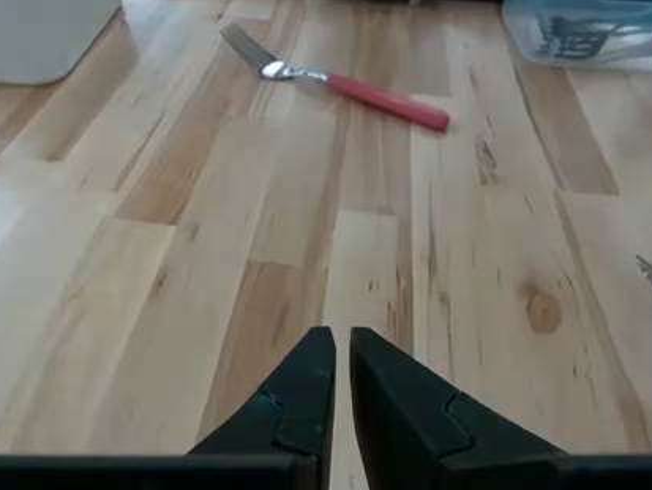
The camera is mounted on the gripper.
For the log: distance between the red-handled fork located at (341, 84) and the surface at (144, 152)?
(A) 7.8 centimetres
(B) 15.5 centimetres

(B)

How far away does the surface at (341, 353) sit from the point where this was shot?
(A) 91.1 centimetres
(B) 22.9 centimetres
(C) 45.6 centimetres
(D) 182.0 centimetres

(B)

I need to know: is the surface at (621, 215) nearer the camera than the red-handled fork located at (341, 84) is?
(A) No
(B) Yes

(B)

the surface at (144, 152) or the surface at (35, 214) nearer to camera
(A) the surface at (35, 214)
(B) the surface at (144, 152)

(A)

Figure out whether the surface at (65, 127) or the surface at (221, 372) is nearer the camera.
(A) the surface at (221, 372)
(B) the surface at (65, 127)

(A)

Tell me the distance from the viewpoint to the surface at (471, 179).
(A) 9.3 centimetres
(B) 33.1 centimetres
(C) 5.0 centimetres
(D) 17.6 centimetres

(B)

